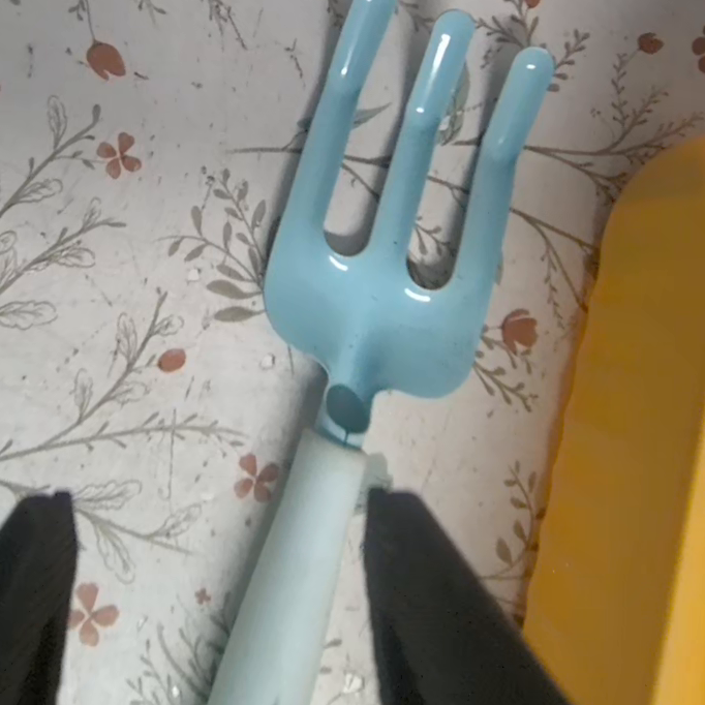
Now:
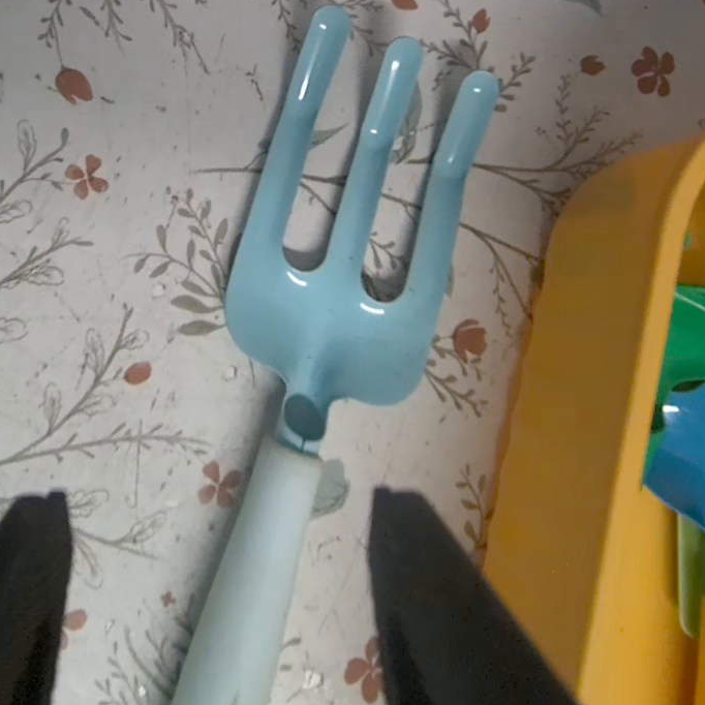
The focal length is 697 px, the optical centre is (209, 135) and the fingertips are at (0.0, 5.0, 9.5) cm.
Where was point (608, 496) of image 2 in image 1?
[686, 496]
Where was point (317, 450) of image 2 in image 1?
[361, 443]
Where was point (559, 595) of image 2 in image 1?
[626, 602]
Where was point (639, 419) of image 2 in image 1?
out of view
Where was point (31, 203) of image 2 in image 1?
[61, 182]
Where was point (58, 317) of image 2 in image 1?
[89, 301]
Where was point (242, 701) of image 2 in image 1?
out of view
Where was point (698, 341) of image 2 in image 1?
out of view
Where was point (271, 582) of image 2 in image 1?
[312, 581]
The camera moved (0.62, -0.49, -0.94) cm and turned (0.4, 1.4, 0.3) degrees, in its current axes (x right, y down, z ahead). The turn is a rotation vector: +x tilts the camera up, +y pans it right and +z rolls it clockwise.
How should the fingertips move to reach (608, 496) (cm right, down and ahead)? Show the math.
Same point in image 1: (686, 496)
Lens distortion: small
Without the rotation = (686, 496) rotated by (-0.4, -1.4, -0.3) degrees = (665, 494)
Parallax in x = 665 - 608 = 57 px
Pixels from centre = 665 - 209 = 456 px
Depth = (focal length × move right - pixels from centre × move ahead) / parallax = (697 × 0.62 - 456 × (-0.94)) / 57 = (432.14 - (-428.64)) / 57 = 860.78 / 57 = 15.1 cm
Right of the camera ≈ 8.7 cm
Down from the camera ≈ 7.3 cm
From the fingertips = (right, down, depth) - fingertips = (8.7, 7.3, 15.1) - (0.0, 5.0, 9.5) = (8.7, 2.3, 5.6) cm
If I closed now, would that point be between the fingertips? no
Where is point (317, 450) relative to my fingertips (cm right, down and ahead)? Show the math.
Same point in image 1: (361, 443)
Lens distortion: small
Without the rotation = (361, 443) rotated by (-0.4, -1.4, -0.3) degrees = (345, 447)
Parallax in x = 345 - 317 = 28 px
Pixels from centre = 345 - 209 = 136 px
Depth = (focal length × move right - pixels from centre × move ahead) / parallax = (697 × 0.62 - 136 × (-0.94)) / 28 = (432.14 - (-127.84)) / 28 = 559.98 / 28 = 20.0 cm
Right of the camera ≈ 3.1 cm
Down from the camera ≈ 8.5 cm
From the fingertips = (right, down, depth) - fingertips = (3.1, 8.5, 20.0) - (0.0, 5.0, 9.5) = (3.1, 3.5, 10.5) cm
If I closed now, would that point be between the fingertips? no
